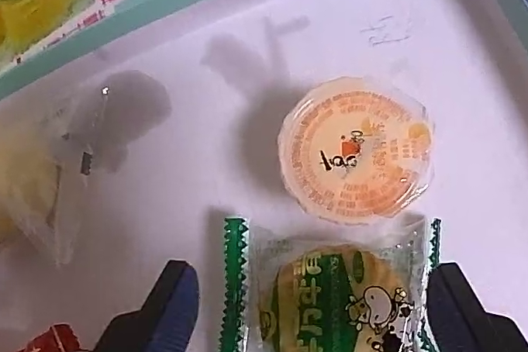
If the goal is to get the orange jelly cup farther from the photo's vertical midline, should I tap its right or left side?
Options: left | right
left
For someone standing behind the camera and looking the same way, is the orange jelly cup to their right or left?
Options: left | right
right
